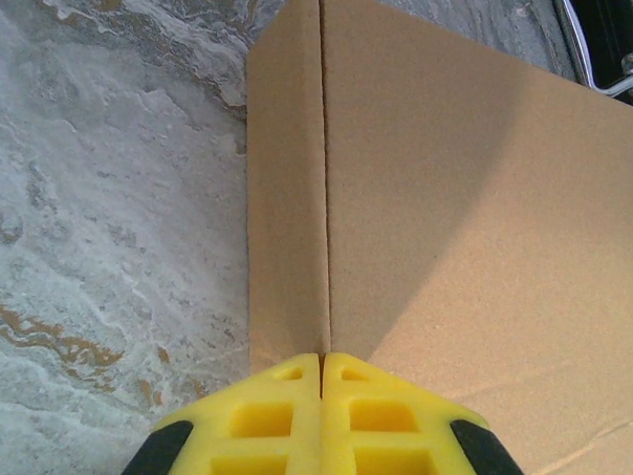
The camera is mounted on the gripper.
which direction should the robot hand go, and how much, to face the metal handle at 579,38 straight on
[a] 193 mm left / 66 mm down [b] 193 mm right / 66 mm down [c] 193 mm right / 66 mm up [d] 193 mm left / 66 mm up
c

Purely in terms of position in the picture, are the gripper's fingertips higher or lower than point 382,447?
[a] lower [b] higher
b

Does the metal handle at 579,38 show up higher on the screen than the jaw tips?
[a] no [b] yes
b

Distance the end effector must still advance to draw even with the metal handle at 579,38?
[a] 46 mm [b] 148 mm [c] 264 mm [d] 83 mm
c

